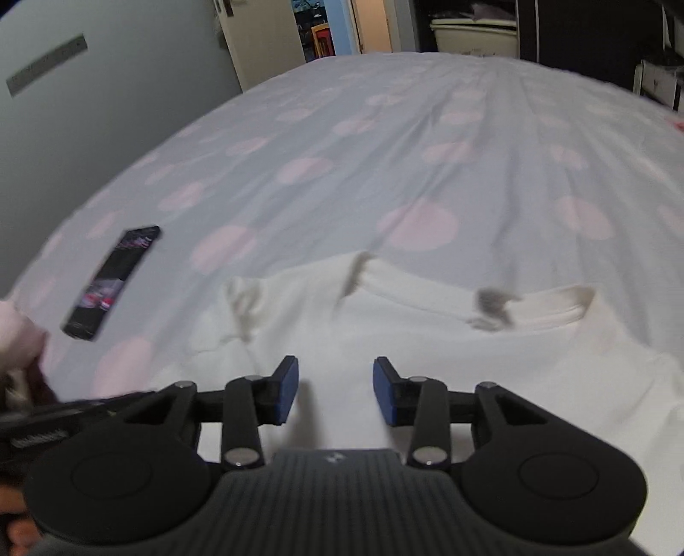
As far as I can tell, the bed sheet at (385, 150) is 358 millimetres from the camera.
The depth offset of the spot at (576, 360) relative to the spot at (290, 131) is -310 millimetres.
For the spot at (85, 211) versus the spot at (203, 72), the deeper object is the spot at (203, 72).
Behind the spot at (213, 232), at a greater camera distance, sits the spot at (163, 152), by 265 millimetres.
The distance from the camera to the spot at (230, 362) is 165 millimetres.
